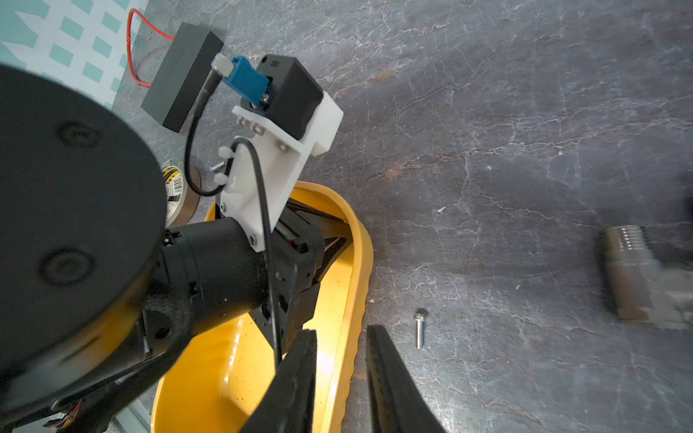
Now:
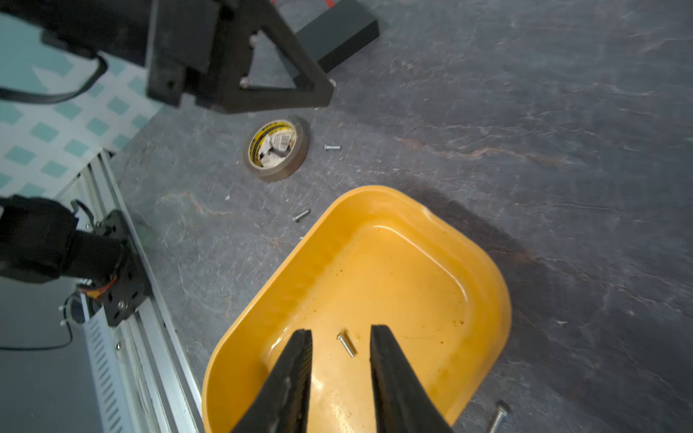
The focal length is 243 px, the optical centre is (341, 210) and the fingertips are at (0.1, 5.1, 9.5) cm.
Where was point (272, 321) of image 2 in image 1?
[213, 367]
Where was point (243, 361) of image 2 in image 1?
[201, 401]
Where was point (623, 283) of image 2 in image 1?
[475, 145]
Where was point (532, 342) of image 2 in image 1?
[424, 241]
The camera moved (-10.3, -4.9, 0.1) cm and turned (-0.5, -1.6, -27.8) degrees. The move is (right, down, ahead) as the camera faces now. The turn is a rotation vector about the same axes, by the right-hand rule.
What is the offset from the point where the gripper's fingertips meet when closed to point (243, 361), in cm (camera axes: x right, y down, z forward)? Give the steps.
Match in image 1: (201, 401)
Lens distortion: small
With the camera's turn undone = (201, 401) rotated by (0.5, 1.6, 27.8) degrees = (140, 311)
Parallax in x = 140 - 243 = -103 px
Pixels from centre = 140 - 341 = -201 px
Depth = (focal length × move right - pixels from centre × move ahead) / parallax = (243 × (-10.3) - (-201) × 0.1) / (-103) = (-2502.9 - (-20.1)) / (-103) = -2482.8 / (-103) = 24.1 cm
Right of the camera ≈ -9.8 cm
Down from the camera ≈ 14.0 cm
From the fingertips = (right, down, depth) - fingertips = (-9.8, 14.0, 24.1) - (0.1, 5.1, 9.5) = (-9.9, 8.9, 14.6) cm
Between the fingers? no
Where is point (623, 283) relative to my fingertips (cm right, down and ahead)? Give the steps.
Match in image 1: (475, 145)
Lens distortion: small
With the camera's turn undone = (475, 145) rotated by (0.5, 1.6, 27.8) degrees = (500, 215)
Parallax in x = 500 - 623 = -123 px
Pixels from centre = 500 - 341 = 159 px
Depth = (focal length × move right - pixels from centre × move ahead) / parallax = (243 × (-10.3) - 159 × 0.1) / (-123) = (-2502.9 - 15.9) / (-123) = -2518.8 / (-123) = 20.5 cm
Right of the camera ≈ 23.9 cm
Down from the camera ≈ 5.8 cm
From the fingertips = (right, down, depth) - fingertips = (23.9, 5.8, 20.5) - (0.1, 5.1, 9.5) = (23.8, 0.7, 11.0) cm
Between the fingers? no
